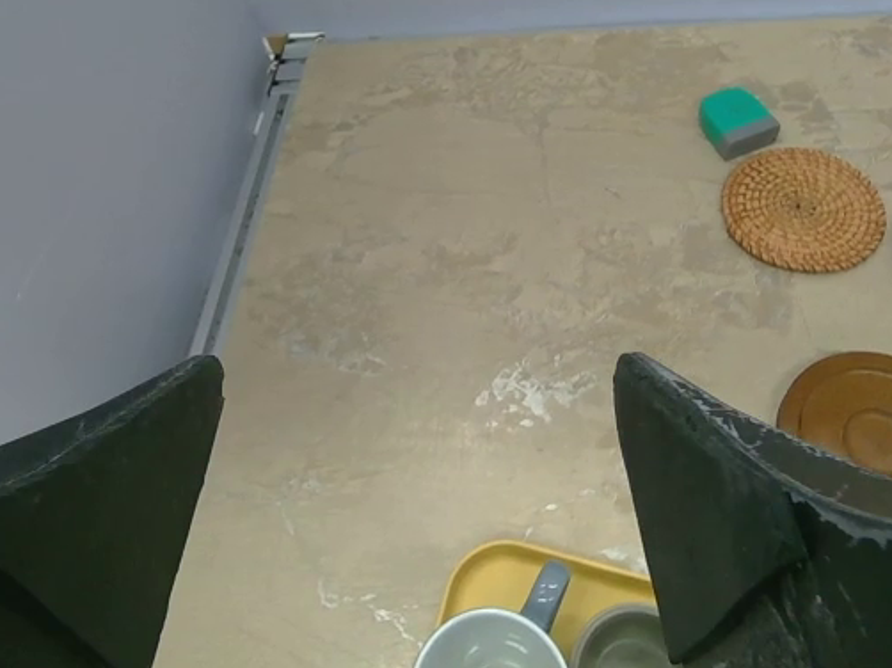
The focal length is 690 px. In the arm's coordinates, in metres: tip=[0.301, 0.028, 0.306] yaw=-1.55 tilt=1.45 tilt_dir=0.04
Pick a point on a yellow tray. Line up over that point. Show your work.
Yellow tray: at (494, 576)
Where the gripper would land: (517, 596)
Offset right in the image ≈ -0.012 m
Offset up in the image ≈ 0.011 m
Image right, in the arm's axes = (cos(yaw), sin(yaw)) = (cos(-1.55), sin(-1.55)) = (0.021, -1.000)
Image up, in the arm's axes = (-sin(yaw), cos(yaw)) = (1.000, 0.021)
Move = offset right × image right + offset up × image up = -0.012 × (0.021, -1.000) + 0.011 × (1.000, 0.021) = (0.011, 0.012) m
Goal = tip + move = (0.301, 0.028) + (0.011, 0.012) = (0.312, 0.040) m
Length of the move = √(0.011² + 0.012²) = 0.016 m
Lined up to begin with (within 0.02 m)? 0.016 < 0.02, so yes
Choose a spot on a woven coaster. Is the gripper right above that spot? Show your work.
Woven coaster: at (804, 210)
Where the gripper would land: (517, 596)
Offset right in the image ≈ 0.216 m
Offset up in the image ≈ 0.237 m
Image right, in the arm's axes = (cos(yaw), sin(yaw)) = (cos(-1.55), sin(-1.55)) = (0.021, -1.000)
Image up, in the arm's axes = (-sin(yaw), cos(yaw)) = (1.000, 0.021)
Move = offset right × image right + offset up × image up = 0.216 × (0.021, -1.000) + 0.237 × (1.000, 0.021) = (0.242, -0.211) m
Goal = tip + move = (0.301, 0.028) + (0.242, -0.211) = (0.543, -0.183) m
Length of the move = √(0.242² + (-0.211)²) = 0.321 m
Lined up (within 0.02 m)? 0.321 ≥ 0.02, so no
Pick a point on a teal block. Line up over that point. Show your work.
Teal block: at (736, 121)
Where the gripper would land: (517, 596)
Offset right in the image ≈ 0.185 m
Offset up in the image ≈ 0.311 m
Image right, in the arm's axes = (cos(yaw), sin(yaw)) = (cos(-1.55), sin(-1.55)) = (0.021, -1.000)
Image up, in the arm's axes = (-sin(yaw), cos(yaw)) = (1.000, 0.021)
Move = offset right × image right + offset up × image up = 0.185 × (0.021, -1.000) + 0.311 × (1.000, 0.021) = (0.315, -0.178) m
Goal = tip + move = (0.301, 0.028) + (0.315, -0.178) = (0.616, -0.150) m
Length of the move = √(0.315² + (-0.178)²) = 0.362 m
Lined up to begin with (within 0.02 m)? 0.362 ≥ 0.02, so no
